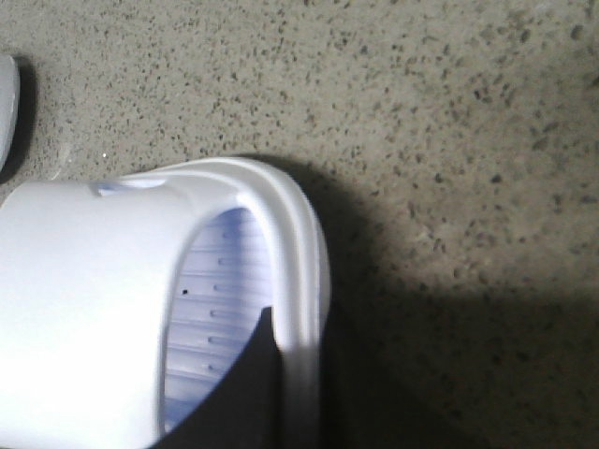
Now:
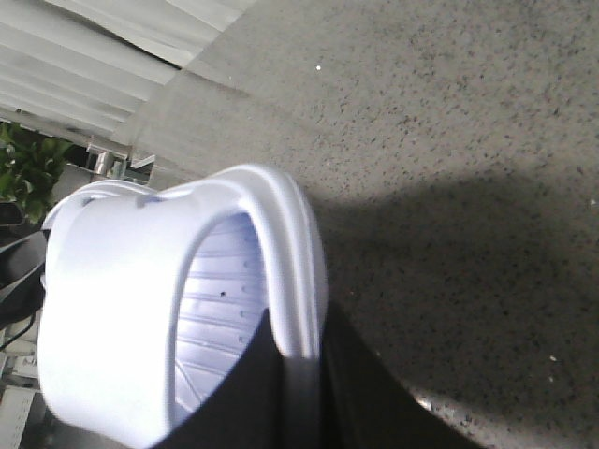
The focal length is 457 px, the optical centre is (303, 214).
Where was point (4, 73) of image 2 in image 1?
out of view
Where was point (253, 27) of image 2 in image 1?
out of view
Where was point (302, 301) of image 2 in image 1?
moved
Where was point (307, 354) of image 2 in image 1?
moved
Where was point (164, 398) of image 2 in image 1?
moved
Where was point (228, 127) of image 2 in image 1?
out of view
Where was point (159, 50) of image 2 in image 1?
out of view
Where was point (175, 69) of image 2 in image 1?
out of view
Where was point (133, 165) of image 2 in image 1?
out of view
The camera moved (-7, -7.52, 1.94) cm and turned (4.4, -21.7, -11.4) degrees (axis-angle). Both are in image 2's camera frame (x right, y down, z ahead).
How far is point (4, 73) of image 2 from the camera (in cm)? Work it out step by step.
Match in image 1: out of view, so can't triangulate
Depth by eye ~ 119.5 cm
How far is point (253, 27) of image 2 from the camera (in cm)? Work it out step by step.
Match in image 1: out of view, so can't triangulate
Depth by eye ~ 61.3 cm
